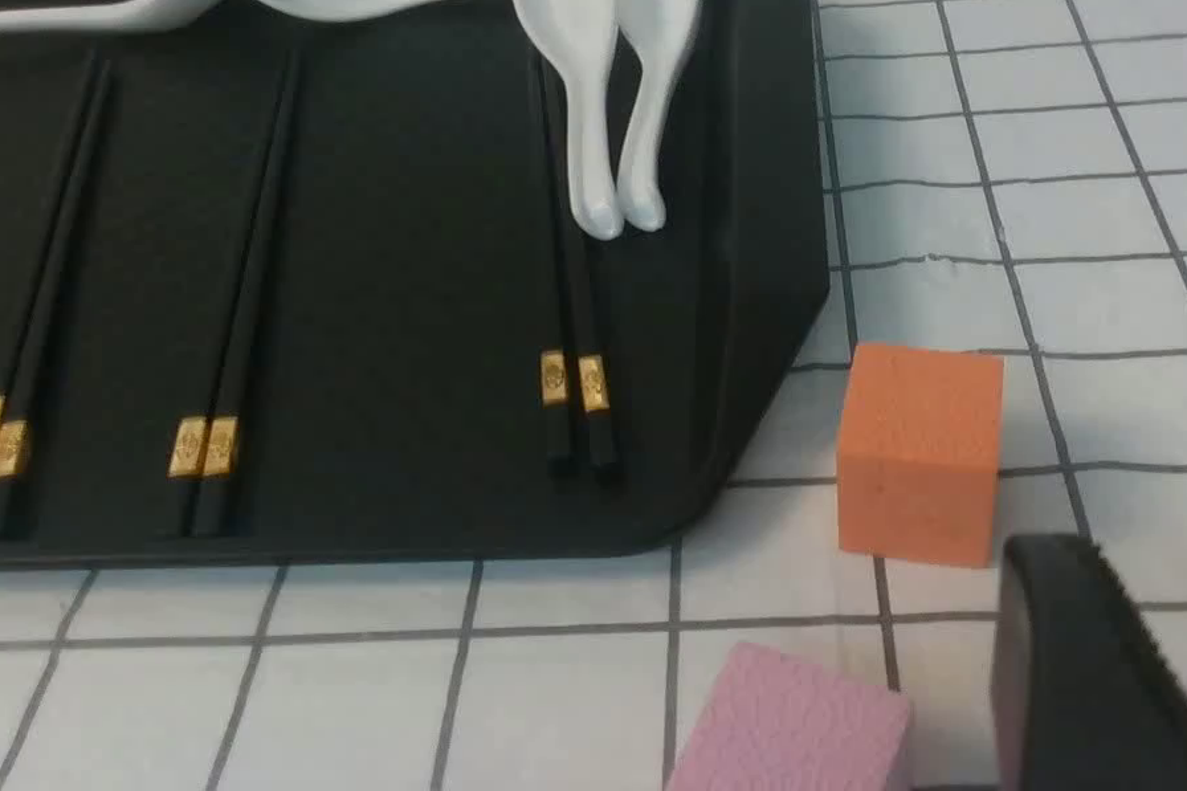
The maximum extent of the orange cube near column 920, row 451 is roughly 5 centimetres.
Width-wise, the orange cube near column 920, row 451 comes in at 3 centimetres.
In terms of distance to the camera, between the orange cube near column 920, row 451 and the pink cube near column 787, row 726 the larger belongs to the orange cube.
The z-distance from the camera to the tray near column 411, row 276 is 38 centimetres.
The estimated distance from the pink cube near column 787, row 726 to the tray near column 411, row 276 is 21 centimetres.
